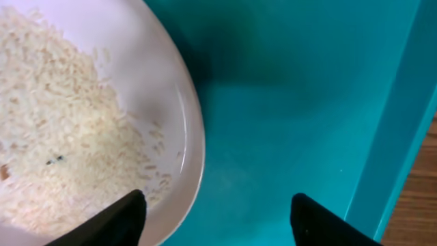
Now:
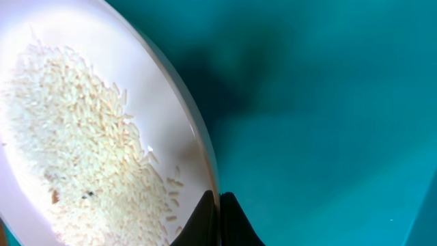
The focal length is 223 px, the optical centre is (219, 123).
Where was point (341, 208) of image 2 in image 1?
[297, 168]
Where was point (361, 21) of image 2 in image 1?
out of view
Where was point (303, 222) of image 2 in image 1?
[262, 187]
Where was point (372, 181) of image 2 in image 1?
[325, 138]
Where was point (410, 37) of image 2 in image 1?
out of view
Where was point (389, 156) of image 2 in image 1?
[340, 111]
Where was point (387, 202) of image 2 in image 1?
[339, 158]
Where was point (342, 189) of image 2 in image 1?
[297, 149]
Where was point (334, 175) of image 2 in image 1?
[290, 135]
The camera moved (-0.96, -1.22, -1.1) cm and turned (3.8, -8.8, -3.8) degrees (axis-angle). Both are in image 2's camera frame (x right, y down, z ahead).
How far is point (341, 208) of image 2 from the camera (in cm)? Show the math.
In image 1: (297, 168)
Lens distortion: small
With the camera's turn undone = (297, 168) rotated by (-3.8, 8.8, 3.8) degrees = (336, 194)
Parallax in y = 194 - 208 = -14 px
Pixels from centre = 194 - 123 = 71 px
Depth = (focal length * move down - pixels from centre * move ahead) / parallax = (223 * (-1.22) - 71 * (-1.1)) / (-14) = (-272.06 - (-78.1)) / (-14) = -193.96 / (-14) = 13.9 cm
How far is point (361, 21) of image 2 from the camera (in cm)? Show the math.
In image 1: out of view, so can't triangulate
Depth by eye: about 10.8 cm
